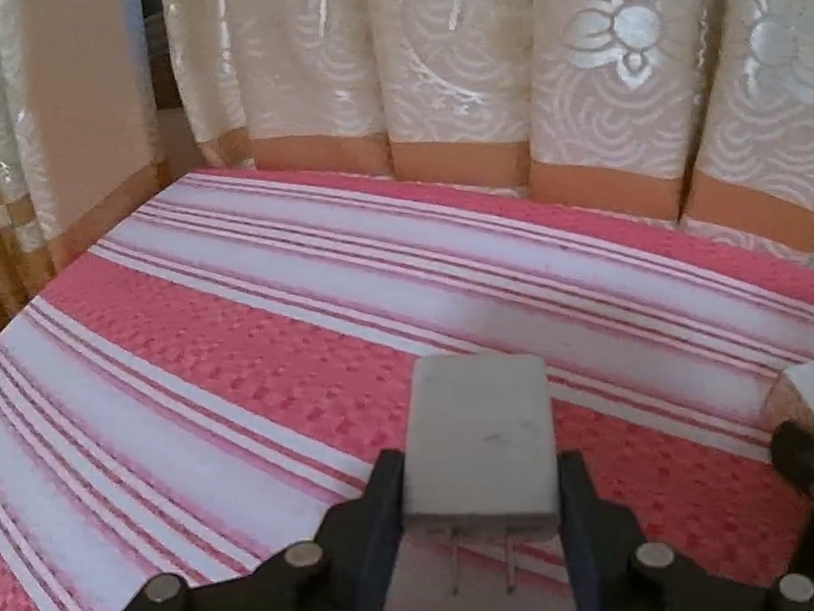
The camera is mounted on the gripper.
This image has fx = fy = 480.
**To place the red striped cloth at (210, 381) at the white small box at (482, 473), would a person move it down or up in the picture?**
down

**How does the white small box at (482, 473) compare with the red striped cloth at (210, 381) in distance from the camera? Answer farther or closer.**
closer

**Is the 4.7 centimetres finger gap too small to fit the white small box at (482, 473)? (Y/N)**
N

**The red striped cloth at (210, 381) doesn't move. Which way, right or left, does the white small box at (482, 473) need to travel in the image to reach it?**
left

